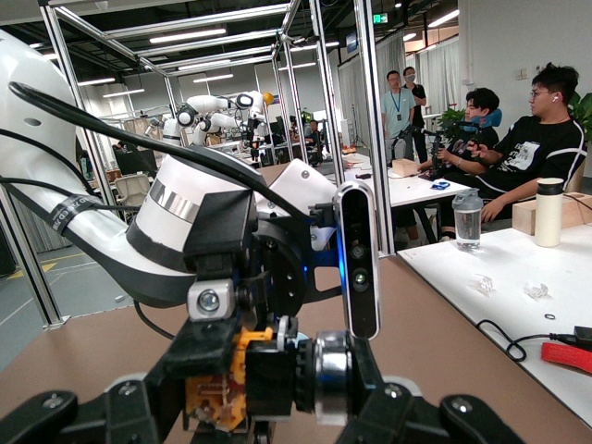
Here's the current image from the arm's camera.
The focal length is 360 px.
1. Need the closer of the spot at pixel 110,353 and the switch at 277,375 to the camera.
the switch at 277,375
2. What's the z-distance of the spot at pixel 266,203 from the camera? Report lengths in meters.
~0.239 m
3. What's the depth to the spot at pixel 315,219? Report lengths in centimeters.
~21.9 cm
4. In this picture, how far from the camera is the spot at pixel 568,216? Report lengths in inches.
~46.9 in
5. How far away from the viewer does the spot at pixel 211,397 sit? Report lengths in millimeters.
~126 mm
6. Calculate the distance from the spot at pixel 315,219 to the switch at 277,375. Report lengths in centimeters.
~10.9 cm
